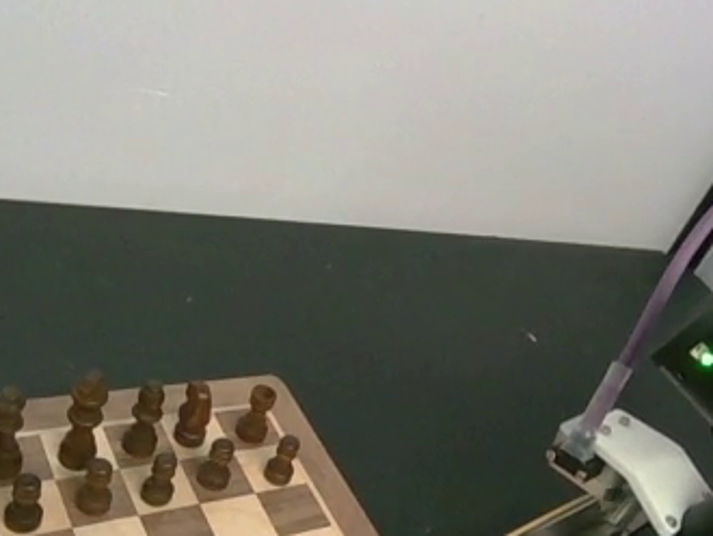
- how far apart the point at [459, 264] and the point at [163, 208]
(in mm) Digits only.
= 255
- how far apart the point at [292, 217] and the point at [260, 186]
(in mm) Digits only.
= 46
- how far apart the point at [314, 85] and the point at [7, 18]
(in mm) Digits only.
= 222
